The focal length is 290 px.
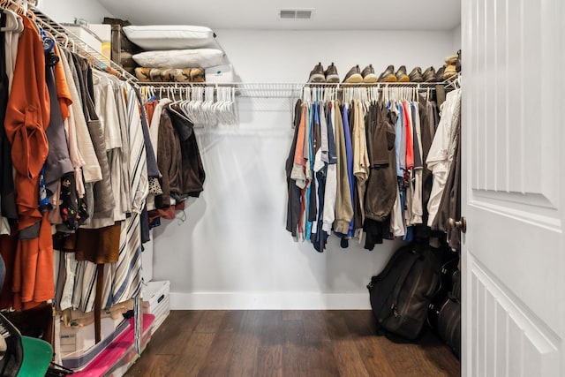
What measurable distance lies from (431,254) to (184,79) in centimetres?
213

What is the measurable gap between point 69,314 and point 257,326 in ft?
3.85

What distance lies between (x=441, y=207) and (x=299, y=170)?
84 cm

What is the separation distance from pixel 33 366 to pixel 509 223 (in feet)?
4.26

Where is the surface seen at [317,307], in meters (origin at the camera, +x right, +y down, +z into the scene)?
(0.28, 0.97, 2.36)

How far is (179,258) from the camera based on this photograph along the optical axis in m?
2.40

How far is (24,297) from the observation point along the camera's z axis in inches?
37.3

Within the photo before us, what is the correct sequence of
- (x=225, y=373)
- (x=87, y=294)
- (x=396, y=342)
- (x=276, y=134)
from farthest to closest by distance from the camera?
(x=276, y=134), (x=396, y=342), (x=225, y=373), (x=87, y=294)

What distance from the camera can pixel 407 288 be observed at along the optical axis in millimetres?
2021

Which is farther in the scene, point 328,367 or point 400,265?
point 400,265

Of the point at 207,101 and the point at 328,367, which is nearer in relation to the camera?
the point at 328,367

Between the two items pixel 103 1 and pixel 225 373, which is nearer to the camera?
pixel 225 373

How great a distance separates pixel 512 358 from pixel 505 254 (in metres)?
0.24

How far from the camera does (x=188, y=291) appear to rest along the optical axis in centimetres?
240

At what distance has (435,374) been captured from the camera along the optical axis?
5.30 feet

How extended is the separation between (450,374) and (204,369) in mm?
1376

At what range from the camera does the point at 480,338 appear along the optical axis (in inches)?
34.3

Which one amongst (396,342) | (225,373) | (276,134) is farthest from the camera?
(276,134)

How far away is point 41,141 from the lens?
0.90m

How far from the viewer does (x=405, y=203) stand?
1.88m

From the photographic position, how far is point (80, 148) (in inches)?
43.4

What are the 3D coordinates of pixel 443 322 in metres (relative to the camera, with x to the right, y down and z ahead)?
(1.02, 0.85, 1.85)

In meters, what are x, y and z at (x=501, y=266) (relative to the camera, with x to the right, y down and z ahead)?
(0.56, 0.20, 0.74)
